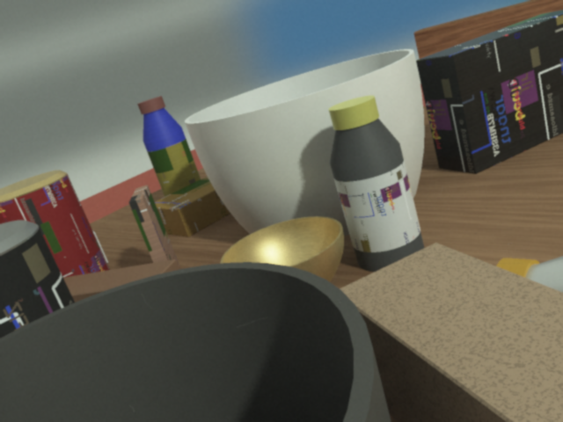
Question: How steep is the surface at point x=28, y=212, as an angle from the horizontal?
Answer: 90°.

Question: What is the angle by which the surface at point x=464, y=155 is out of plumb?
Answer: 0°.

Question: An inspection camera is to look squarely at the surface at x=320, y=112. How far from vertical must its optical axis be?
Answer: 89°.

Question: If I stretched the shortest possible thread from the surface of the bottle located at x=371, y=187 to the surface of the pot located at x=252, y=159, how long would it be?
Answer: 17 millimeters.

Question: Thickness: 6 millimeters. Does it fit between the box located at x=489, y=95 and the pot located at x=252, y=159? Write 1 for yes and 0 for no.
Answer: 1

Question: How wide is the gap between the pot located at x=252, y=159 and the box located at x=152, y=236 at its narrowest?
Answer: 49 millimeters.

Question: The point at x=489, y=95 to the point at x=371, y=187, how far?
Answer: 197 millimeters.

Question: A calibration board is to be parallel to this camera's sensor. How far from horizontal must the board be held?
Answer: 73°.

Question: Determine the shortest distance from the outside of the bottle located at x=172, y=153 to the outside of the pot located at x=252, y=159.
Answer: 102 millimeters.

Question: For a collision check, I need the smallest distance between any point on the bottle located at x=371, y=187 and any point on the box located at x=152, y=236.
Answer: 151 millimeters.

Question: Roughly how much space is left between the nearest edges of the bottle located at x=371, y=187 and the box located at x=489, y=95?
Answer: 127 millimeters.

